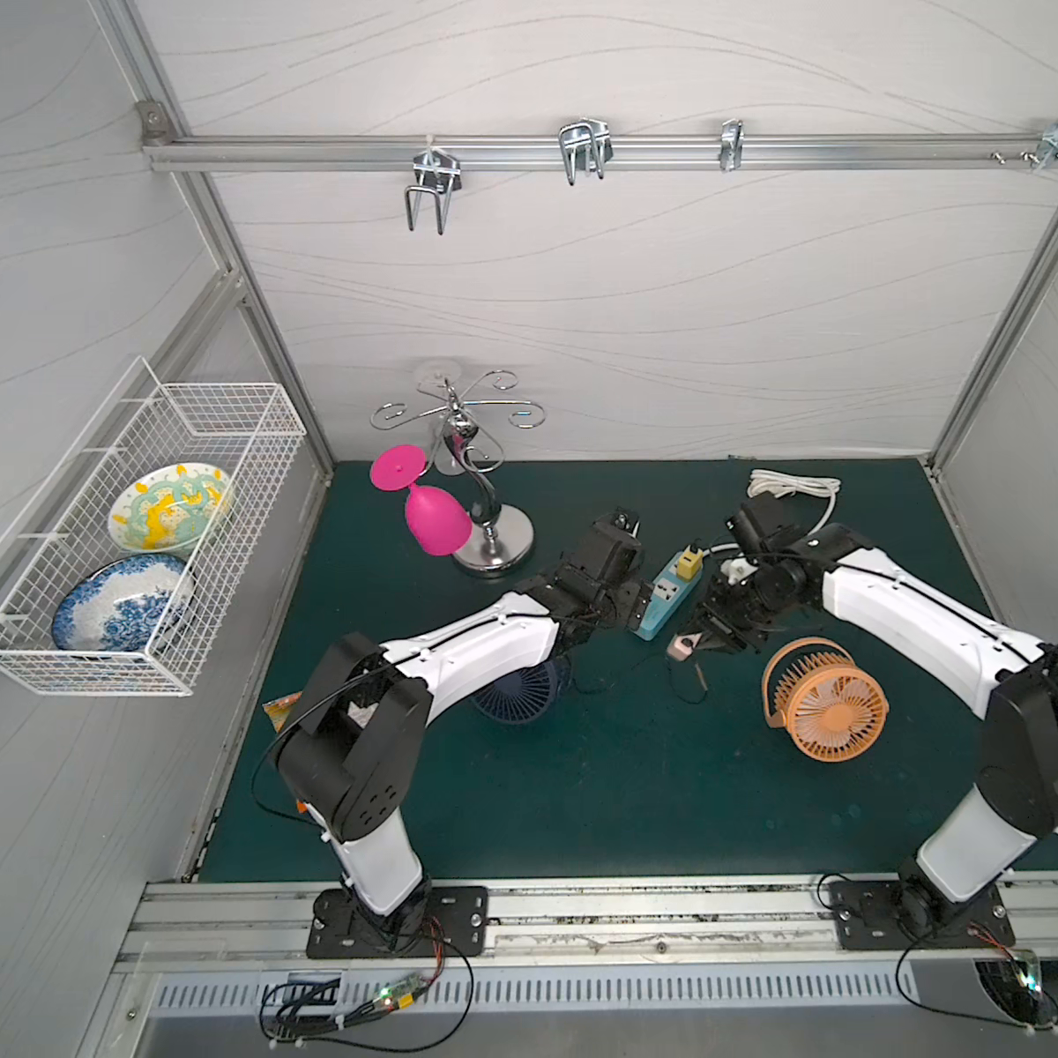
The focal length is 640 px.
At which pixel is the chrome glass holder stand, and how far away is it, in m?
(501, 537), 1.119 m
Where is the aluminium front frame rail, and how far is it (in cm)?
(182, 928), 76.0 cm
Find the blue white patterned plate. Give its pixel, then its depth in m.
(115, 606), 0.637 m
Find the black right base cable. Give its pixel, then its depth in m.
(1023, 1028), 0.692 m
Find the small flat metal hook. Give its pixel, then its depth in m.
(730, 152), 0.800 m
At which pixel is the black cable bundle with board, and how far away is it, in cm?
(300, 1014), 70.0 cm
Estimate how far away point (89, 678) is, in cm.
57.5
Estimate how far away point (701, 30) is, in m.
0.748
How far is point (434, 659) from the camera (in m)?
0.518
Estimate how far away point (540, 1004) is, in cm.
70.4
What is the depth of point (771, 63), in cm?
77.0
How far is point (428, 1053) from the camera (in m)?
0.674
